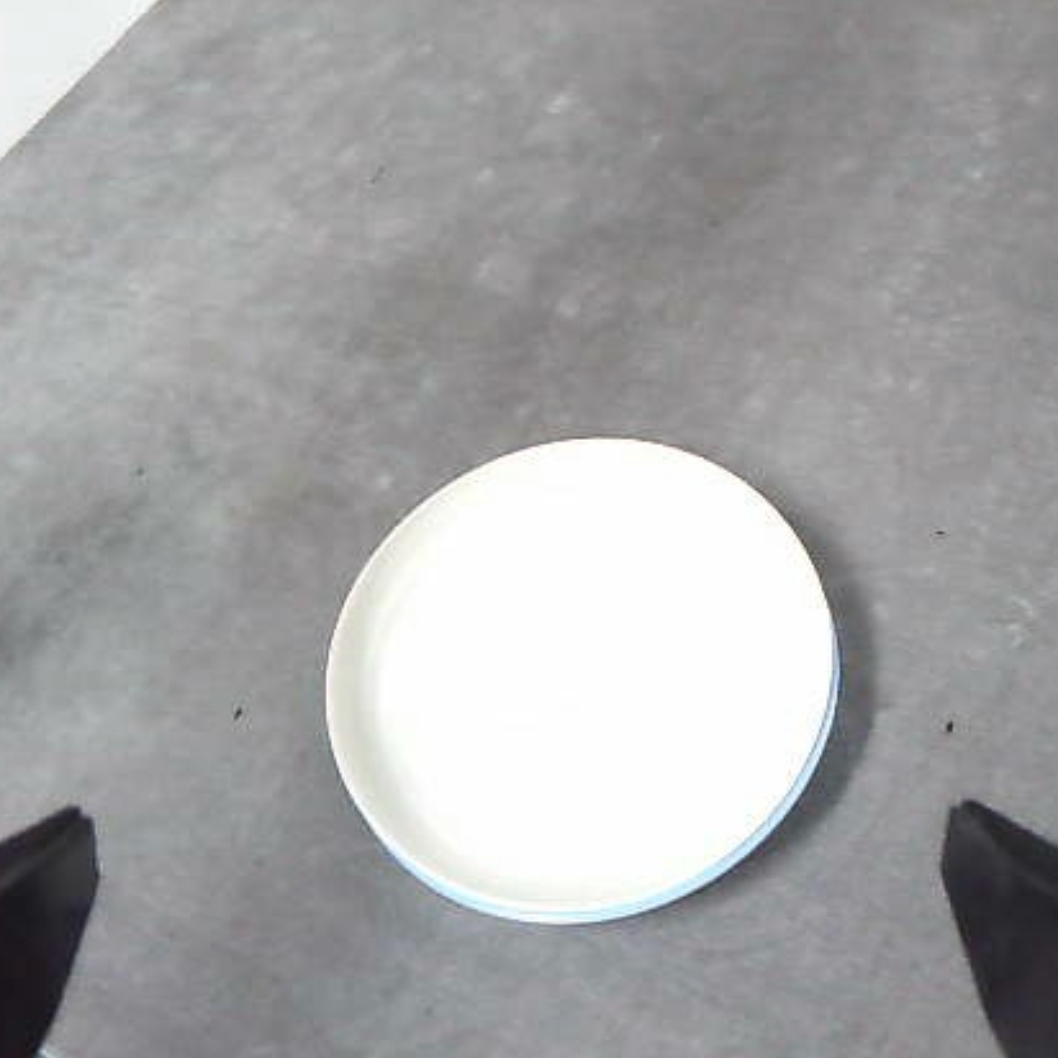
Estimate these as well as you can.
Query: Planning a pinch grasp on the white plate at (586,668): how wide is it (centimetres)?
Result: 20.2 centimetres wide.
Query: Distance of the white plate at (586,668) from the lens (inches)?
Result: The camera is 18.6 inches from the white plate at (586,668).
